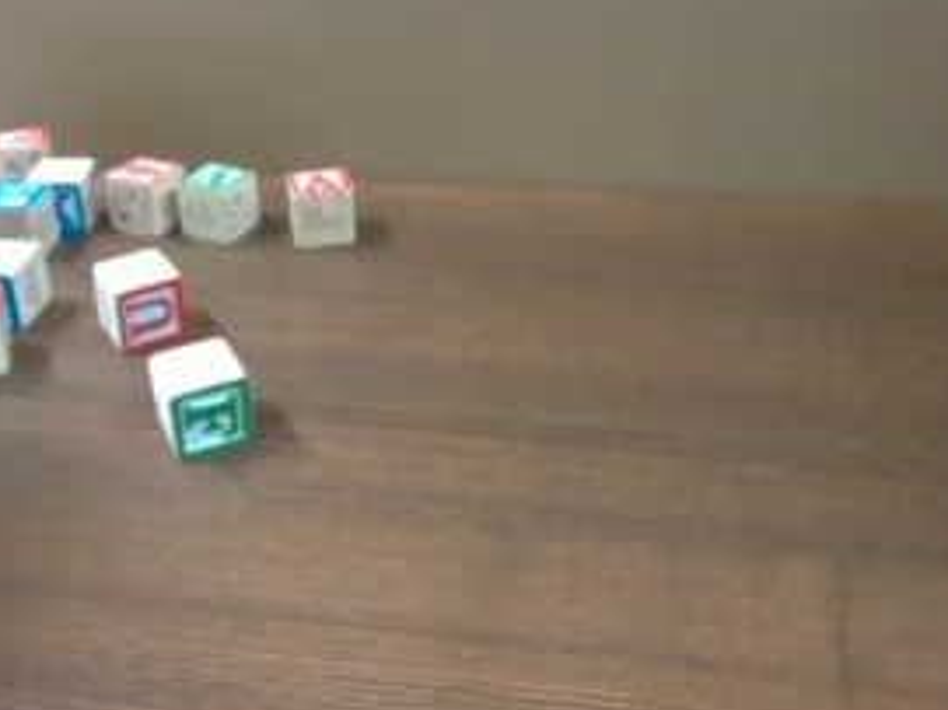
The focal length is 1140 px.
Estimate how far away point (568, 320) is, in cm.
50.4
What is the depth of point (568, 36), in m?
0.600
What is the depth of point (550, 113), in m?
0.621
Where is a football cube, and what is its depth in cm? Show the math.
Location: (134, 278)
Endpoints: (98, 312), (183, 291)
Size in the image = √((183 − 98)² + (312 − 291)²) = 88 px
True size ≈ 3.6 cm
Depth = focal length × true size / size in the image = 1140 × 3.6 / 88 = 46.6 cm
